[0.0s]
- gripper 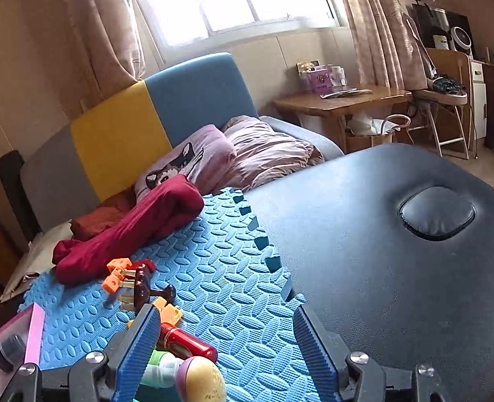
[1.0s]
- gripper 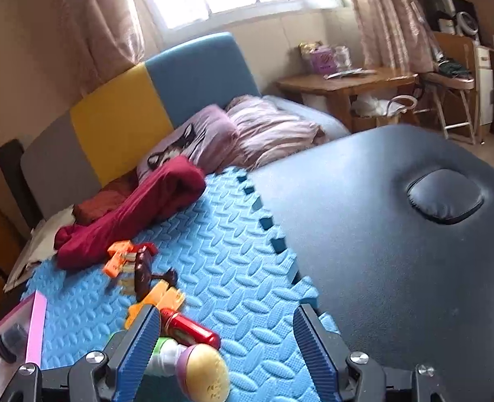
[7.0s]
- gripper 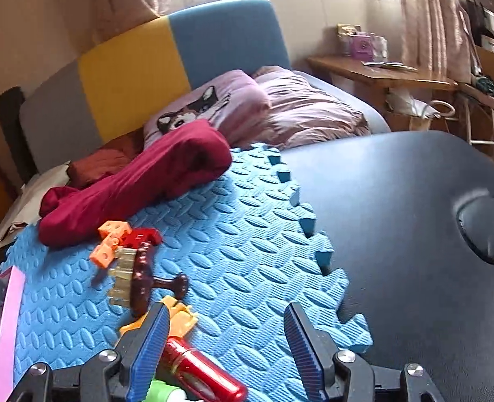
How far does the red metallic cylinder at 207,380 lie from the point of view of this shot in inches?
4.9 inches.
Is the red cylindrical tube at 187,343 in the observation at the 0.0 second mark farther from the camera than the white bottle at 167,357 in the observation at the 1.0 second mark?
Yes.
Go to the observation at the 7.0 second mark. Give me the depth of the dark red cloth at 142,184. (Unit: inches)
11.4 inches.
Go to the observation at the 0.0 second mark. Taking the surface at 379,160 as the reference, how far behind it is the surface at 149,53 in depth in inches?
21.2 inches.
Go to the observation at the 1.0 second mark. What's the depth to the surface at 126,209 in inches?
15.0 inches.
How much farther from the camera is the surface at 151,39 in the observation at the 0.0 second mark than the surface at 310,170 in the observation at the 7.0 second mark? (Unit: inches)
26.4 inches.
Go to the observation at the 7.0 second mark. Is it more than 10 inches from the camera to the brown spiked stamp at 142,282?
No.
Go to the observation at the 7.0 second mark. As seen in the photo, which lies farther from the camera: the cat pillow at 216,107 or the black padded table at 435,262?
The cat pillow.
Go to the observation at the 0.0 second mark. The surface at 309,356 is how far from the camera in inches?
3.3 inches.
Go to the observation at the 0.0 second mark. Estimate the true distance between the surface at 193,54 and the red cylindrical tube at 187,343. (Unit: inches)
51.7 inches.
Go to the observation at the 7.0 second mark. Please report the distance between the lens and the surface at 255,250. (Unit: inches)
9.2 inches.
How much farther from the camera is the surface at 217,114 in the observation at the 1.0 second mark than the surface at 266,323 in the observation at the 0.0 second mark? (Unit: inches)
19.7 inches.
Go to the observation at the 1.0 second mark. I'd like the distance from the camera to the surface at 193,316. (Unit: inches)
9.1 inches.
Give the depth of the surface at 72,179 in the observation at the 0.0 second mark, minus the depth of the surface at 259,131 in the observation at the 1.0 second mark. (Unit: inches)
10.5 inches.
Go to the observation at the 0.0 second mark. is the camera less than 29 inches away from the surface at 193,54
No.
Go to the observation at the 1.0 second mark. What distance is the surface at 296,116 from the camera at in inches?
24.5 inches.
